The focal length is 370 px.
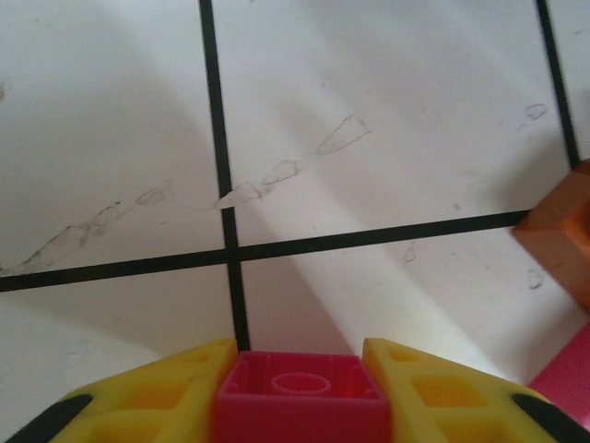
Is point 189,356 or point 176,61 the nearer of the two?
point 189,356

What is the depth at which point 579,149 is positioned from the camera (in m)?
0.104

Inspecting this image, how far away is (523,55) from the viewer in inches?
4.18

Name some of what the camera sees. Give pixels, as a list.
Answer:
- pink lego (299,389)

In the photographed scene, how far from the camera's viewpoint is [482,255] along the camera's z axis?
0.328 feet

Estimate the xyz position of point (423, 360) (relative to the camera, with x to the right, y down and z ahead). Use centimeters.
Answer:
(2.8, 2.9, 7.8)

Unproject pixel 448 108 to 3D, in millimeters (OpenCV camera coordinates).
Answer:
(45, -33, 104)

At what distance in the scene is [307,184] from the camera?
0.101 m

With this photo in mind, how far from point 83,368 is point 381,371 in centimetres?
7.6

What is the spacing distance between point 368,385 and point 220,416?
0.031m

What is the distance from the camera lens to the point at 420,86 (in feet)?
0.343

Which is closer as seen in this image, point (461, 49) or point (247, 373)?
point (247, 373)

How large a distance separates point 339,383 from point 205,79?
88 millimetres

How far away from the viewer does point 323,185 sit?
10.1 centimetres

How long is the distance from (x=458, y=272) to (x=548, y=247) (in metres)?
0.022

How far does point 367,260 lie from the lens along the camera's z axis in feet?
0.325

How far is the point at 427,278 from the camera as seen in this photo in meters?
0.099
